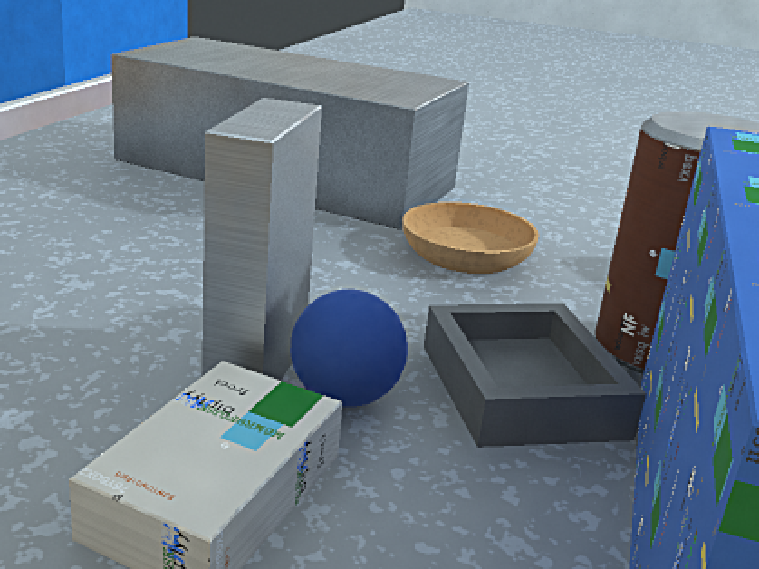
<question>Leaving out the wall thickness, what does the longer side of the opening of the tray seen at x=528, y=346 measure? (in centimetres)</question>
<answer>7</answer>
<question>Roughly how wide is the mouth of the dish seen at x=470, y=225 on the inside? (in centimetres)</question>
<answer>8</answer>
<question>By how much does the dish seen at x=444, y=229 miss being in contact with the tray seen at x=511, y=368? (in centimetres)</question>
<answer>8</answer>
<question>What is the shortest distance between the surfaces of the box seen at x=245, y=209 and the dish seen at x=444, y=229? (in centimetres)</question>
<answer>12</answer>
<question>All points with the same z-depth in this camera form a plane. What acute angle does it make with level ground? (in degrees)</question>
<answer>65</answer>
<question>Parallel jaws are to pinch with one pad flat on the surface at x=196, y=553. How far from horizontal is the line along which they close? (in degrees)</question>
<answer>0</answer>
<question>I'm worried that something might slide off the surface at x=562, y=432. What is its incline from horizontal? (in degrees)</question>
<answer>90</answer>
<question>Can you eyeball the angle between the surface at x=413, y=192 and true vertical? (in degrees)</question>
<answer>0</answer>
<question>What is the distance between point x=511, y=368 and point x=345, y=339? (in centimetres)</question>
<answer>10</answer>
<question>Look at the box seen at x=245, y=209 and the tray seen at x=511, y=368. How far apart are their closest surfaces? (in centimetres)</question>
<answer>6</answer>
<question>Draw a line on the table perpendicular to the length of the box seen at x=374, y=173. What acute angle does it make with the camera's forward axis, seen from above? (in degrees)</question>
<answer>24</answer>
